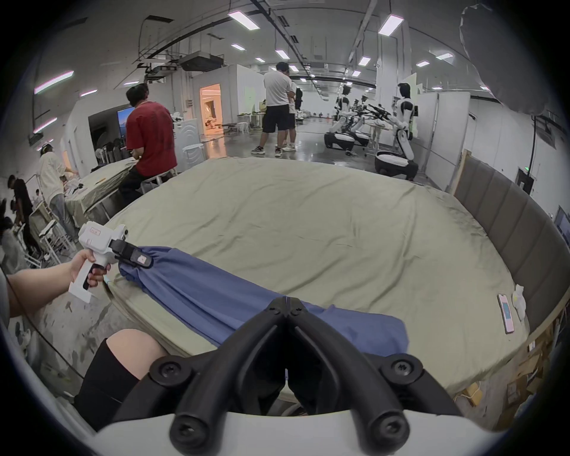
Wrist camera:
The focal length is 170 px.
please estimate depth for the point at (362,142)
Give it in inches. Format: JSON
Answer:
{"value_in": 163.3}
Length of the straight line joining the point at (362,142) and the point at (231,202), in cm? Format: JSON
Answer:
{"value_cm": 489.8}
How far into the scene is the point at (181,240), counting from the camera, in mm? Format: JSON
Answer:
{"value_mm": 460}
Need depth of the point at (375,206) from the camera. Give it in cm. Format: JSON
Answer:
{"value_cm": 63.7}
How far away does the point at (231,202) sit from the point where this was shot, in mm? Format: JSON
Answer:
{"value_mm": 643}
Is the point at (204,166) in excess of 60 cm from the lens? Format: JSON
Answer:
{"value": true}
